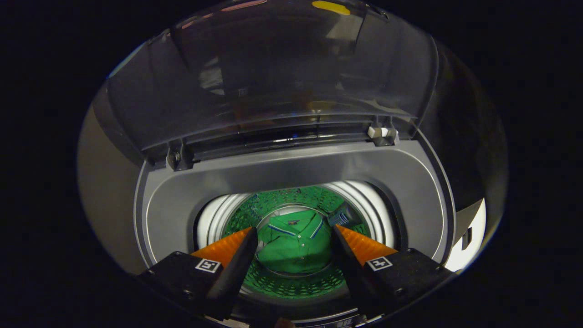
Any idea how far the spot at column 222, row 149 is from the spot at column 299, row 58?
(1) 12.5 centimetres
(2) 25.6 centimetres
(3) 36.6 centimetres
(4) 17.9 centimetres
1

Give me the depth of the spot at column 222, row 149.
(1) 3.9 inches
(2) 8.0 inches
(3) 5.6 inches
3

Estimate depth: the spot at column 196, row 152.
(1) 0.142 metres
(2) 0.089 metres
1

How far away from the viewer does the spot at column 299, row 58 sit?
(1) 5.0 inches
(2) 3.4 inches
2

